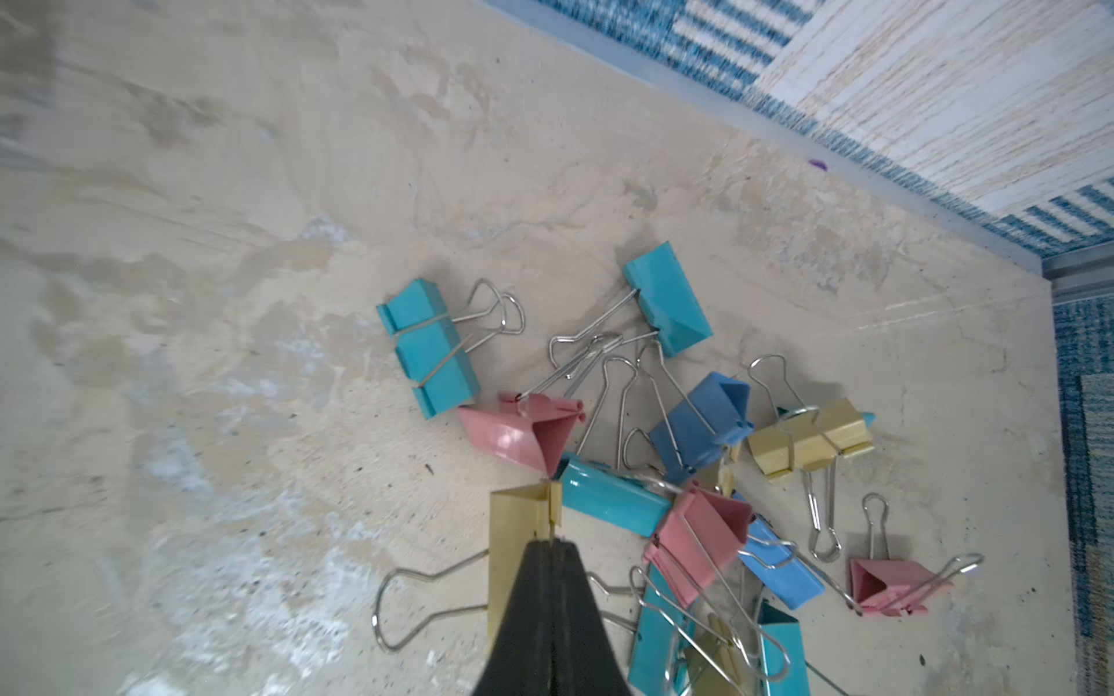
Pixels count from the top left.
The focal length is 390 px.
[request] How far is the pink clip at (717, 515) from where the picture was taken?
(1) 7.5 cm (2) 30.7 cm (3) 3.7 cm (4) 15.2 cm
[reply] (4)
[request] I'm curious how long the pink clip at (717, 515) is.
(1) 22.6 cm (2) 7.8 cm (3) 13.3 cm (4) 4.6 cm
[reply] (4)
